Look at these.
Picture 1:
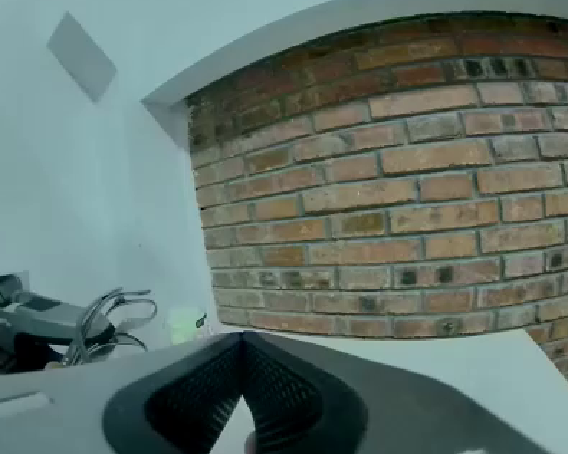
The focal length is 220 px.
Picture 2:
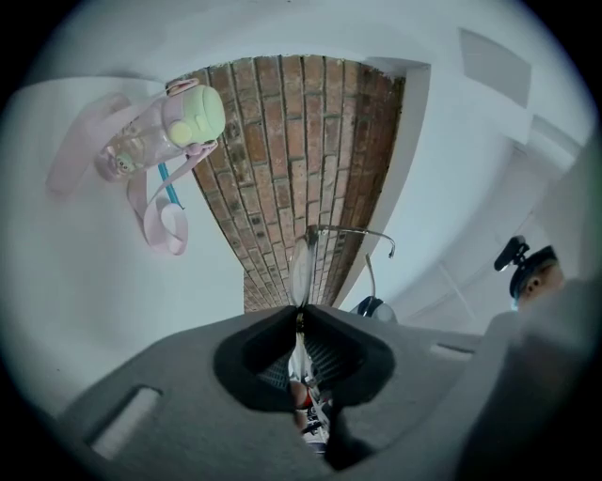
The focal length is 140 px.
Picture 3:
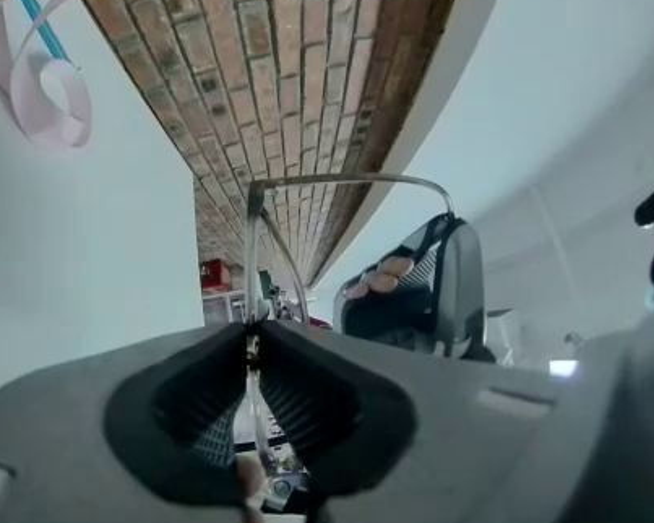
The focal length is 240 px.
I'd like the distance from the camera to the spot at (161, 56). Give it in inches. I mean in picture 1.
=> 15.1 in
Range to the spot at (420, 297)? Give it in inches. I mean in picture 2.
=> 50.6 in
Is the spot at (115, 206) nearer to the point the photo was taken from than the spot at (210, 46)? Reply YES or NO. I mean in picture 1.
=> NO
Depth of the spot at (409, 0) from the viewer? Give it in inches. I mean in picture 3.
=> 13.6 in
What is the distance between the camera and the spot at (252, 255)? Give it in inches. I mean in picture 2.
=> 26.9 in
